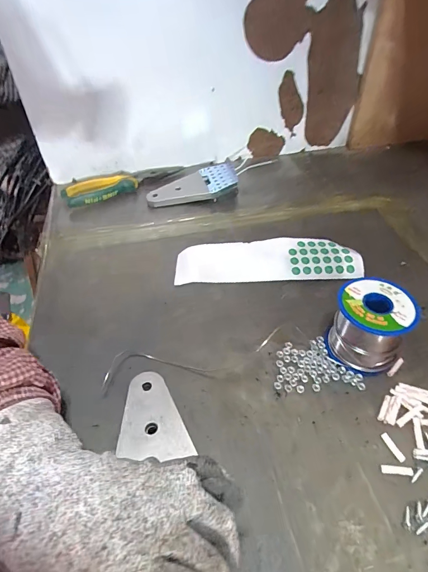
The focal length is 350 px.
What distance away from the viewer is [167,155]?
0.58 meters

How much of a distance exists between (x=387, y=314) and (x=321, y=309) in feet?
0.29

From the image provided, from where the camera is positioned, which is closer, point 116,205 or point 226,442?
point 226,442

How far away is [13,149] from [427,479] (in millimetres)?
1135

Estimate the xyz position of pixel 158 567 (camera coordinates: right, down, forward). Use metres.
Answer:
(-0.024, 0.121, 0.153)

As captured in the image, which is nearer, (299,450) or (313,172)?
(299,450)

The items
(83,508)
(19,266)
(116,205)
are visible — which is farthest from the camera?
(19,266)

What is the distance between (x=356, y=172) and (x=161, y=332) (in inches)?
17.19

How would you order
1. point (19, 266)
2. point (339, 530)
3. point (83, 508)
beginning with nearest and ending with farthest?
1. point (83, 508)
2. point (339, 530)
3. point (19, 266)

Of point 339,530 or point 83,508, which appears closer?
point 83,508

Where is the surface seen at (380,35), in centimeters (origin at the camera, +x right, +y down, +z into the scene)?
(24.7, -37.1, 52.6)

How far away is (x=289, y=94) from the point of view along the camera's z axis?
57.2 cm

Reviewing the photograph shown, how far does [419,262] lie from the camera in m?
0.43

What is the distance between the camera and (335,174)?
0.59 metres

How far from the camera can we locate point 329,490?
0.26m

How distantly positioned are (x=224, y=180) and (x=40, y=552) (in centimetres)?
48.0

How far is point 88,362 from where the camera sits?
339 mm

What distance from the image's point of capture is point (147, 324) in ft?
1.22

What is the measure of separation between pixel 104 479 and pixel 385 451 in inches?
8.43

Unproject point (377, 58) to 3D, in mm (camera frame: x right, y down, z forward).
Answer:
(255, -355, 553)

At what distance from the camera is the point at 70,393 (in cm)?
31.9

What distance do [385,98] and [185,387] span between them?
1.996ft

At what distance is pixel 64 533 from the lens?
0.16 meters
